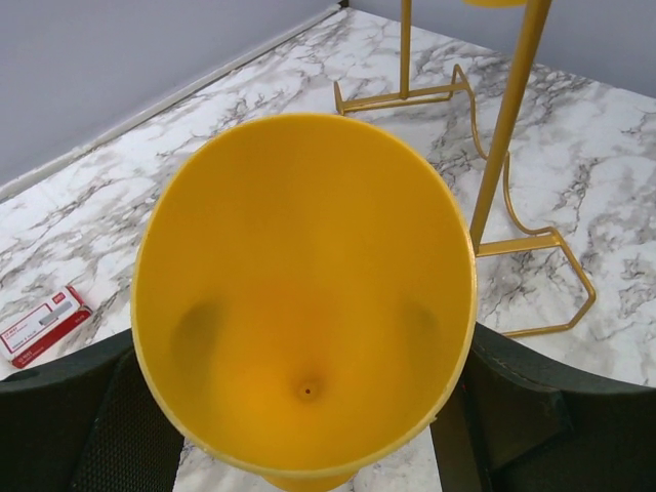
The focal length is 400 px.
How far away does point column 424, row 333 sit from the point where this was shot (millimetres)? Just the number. 116
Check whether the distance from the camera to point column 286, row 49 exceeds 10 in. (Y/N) Y.
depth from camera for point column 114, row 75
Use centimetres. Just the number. 53.7
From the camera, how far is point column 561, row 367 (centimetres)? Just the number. 7.9
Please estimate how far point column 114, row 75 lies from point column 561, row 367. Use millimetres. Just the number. 626
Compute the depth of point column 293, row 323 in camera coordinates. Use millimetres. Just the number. 163
